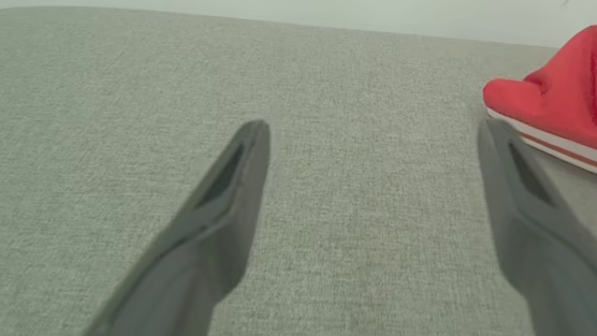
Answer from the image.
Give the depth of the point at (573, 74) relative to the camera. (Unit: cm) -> About 27.8 centimetres.
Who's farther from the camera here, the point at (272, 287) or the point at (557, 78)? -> The point at (557, 78).
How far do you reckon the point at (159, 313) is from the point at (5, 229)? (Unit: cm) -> About 20.9 centimetres.
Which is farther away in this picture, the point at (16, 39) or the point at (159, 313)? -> The point at (16, 39).
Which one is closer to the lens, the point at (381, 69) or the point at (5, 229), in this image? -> The point at (5, 229).
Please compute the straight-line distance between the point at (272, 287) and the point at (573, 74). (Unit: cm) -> About 20.5 centimetres.
